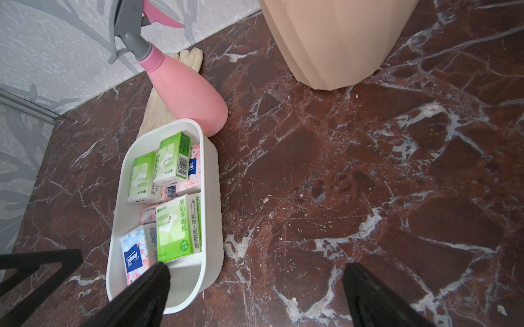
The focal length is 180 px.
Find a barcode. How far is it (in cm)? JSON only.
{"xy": [182, 159], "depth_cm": 29.0}
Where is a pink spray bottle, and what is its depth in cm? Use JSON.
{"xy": [191, 99], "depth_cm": 28.3}
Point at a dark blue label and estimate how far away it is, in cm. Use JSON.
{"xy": [131, 256], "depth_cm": 25.9}
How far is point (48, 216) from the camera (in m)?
0.465
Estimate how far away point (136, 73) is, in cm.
54.0
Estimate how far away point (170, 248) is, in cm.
23.7
